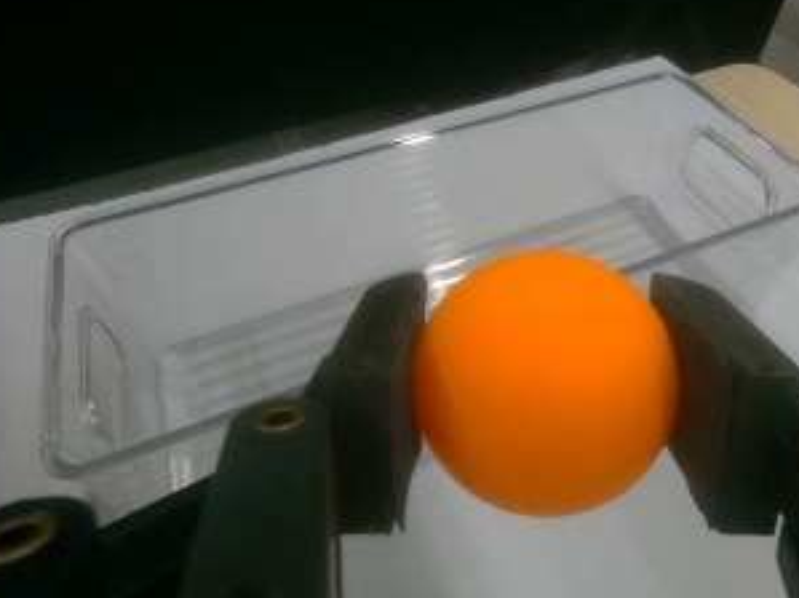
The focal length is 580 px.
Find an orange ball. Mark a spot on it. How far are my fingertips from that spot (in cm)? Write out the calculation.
Where the fingertips would meet: pixel (531, 314), depth: about 11.2 cm
Orange ball: pixel (543, 369), depth: about 6.7 cm
Forward = object depth - fingertip depth = 6.7 - 11.2 = -4.5 cm
Right of the fingertips: about -0.2 cm
Down from the fingertips: about 0.4 cm
Straight-line distance = sqrt(forward^2 + right^2 + down^2) = sqrt((-4.5)^2 + (-0.2)^2 + 0.4^2) = 4.5 cm
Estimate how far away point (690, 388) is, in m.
0.075
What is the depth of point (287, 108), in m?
1.334
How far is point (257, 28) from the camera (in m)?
1.170
